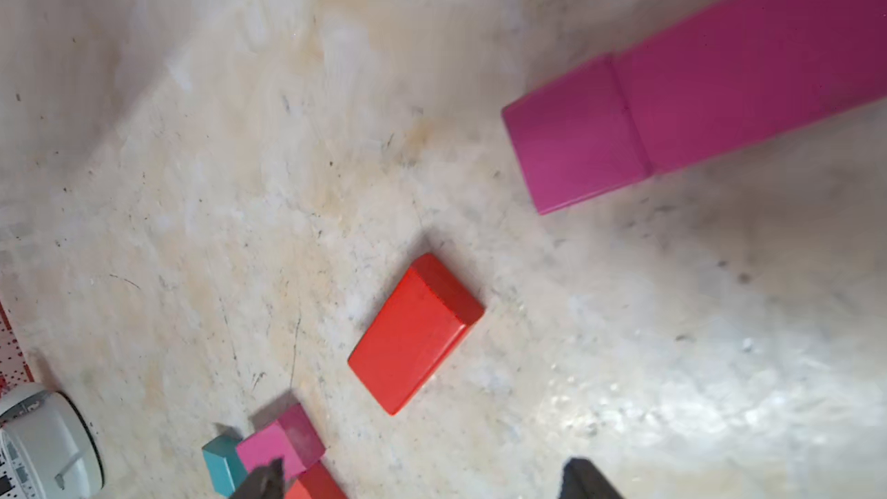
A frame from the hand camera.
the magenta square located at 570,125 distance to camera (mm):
121
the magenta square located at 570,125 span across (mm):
30
